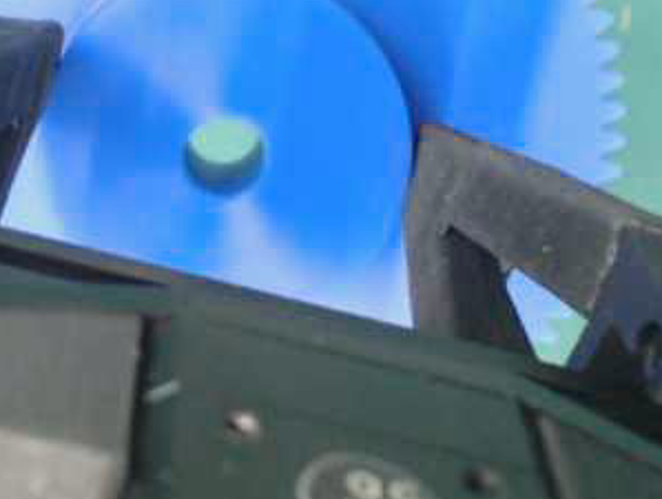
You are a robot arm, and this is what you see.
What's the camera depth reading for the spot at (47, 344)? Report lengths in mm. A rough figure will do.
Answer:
97mm.
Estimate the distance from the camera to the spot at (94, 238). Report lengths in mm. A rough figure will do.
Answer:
179mm.
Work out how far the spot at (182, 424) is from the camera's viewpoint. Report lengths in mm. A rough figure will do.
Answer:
89mm.
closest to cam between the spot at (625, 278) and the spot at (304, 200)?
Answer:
The spot at (625, 278).
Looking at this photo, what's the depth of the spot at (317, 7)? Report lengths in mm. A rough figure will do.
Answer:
174mm.
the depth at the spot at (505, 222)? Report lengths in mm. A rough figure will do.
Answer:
163mm.
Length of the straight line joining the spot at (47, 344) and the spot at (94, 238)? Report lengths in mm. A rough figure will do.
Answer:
82mm.
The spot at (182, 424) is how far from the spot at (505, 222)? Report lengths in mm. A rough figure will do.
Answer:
80mm.
